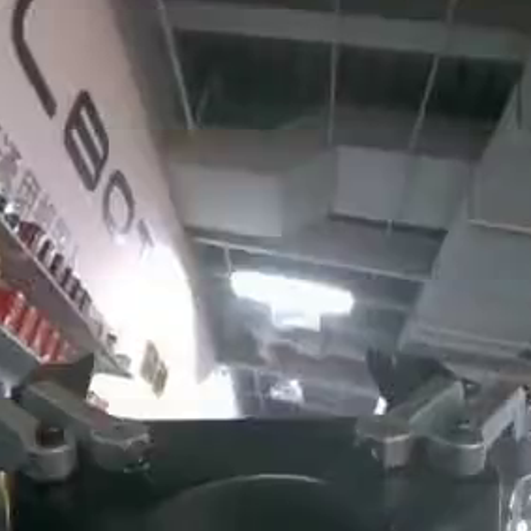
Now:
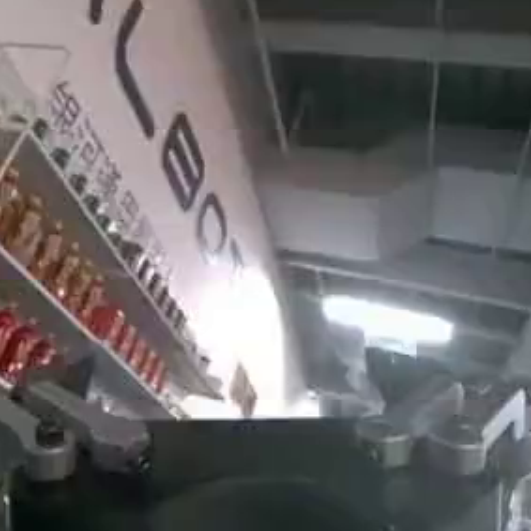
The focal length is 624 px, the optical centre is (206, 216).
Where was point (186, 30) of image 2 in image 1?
[87, 6]
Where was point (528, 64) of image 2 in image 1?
[418, 48]
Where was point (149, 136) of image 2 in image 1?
[50, 114]
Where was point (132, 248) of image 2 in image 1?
[32, 229]
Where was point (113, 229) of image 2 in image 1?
[10, 210]
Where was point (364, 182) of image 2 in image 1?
[268, 161]
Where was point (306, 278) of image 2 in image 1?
[215, 255]
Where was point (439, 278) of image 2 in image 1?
[340, 253]
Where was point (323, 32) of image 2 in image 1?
[226, 12]
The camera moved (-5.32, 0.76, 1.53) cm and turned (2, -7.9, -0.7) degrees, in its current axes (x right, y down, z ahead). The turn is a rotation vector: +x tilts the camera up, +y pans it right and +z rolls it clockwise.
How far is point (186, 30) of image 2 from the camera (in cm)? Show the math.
Same point in image 1: (87, 6)
Lens distortion: small
With the camera's turn undone = (87, 6) rotated by (-2, 7.9, 0.7) degrees = (178, 32)
Shift in x = 178 − 186 = -8 px, too small to triangulate
Depth ≈ 361.2 cm
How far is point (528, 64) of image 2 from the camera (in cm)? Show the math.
Same point in image 1: (418, 48)
Lens distortion: small
With the camera's turn undone = (418, 48) rotated by (-2, 7.9, 0.7) degrees = (519, 65)
Shift in x = 519 − 528 = -9 px, too small to triangulate
Depth ≈ 349.7 cm
